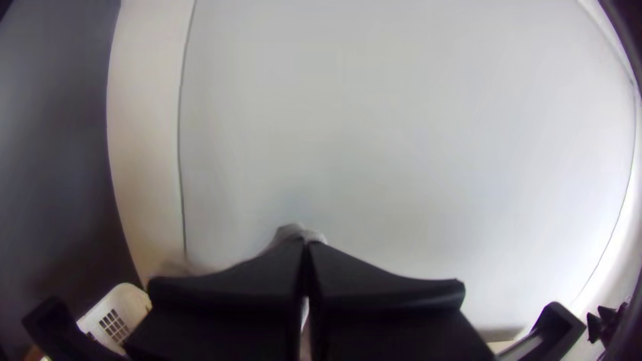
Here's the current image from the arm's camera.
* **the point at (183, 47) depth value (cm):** 55.7
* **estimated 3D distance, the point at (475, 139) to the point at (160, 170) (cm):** 95.2
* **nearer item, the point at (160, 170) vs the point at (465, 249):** point at (465, 249)
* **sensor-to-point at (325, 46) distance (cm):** 46.0
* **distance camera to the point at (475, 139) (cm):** 41.8
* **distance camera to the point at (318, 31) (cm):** 45.2
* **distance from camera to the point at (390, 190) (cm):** 51.2
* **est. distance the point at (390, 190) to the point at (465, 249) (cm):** 28.2
